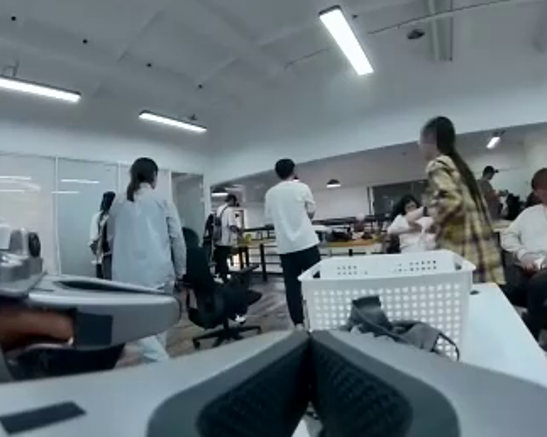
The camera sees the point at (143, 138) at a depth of 4.76 m.
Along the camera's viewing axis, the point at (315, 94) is 4.36 m out.
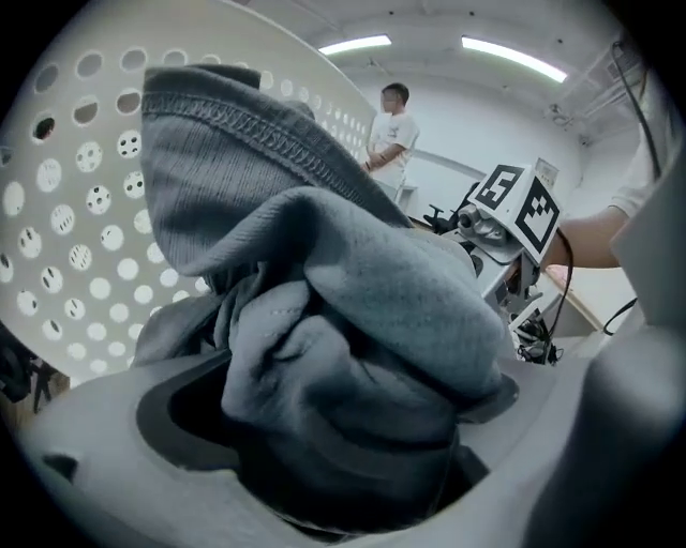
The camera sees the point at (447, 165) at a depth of 2.42 m.
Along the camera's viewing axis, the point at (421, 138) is 2.44 m out.
